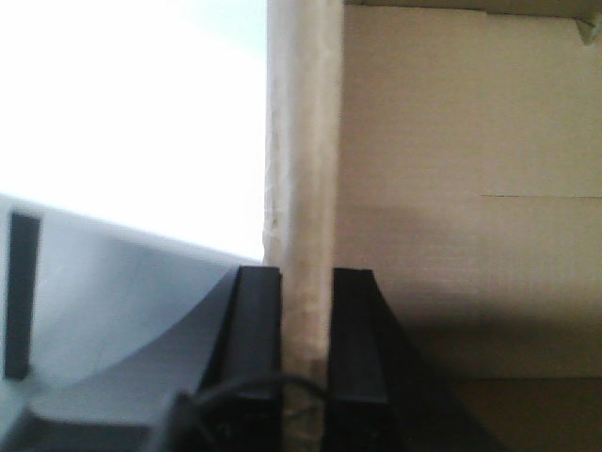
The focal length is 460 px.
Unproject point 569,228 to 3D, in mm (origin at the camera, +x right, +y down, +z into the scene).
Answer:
(185, 16, 309)

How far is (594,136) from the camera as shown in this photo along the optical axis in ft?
1.01

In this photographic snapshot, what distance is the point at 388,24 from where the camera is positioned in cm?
31.4

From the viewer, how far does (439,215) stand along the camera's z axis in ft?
0.99

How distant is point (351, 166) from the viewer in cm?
30.0

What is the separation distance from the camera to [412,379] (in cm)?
7.7

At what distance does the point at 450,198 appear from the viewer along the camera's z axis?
304mm

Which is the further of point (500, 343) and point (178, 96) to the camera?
point (178, 96)

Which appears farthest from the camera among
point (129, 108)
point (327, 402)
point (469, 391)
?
point (129, 108)

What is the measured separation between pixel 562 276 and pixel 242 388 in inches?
11.77

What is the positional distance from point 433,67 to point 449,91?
0.064 ft

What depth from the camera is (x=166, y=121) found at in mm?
419

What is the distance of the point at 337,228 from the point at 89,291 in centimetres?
93.8

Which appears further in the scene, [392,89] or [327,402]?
[392,89]

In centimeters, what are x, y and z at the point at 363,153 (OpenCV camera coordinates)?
(4.9, -3.4, 30.3)

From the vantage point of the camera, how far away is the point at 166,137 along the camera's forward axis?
0.41 metres

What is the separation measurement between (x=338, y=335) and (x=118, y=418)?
0.04 metres
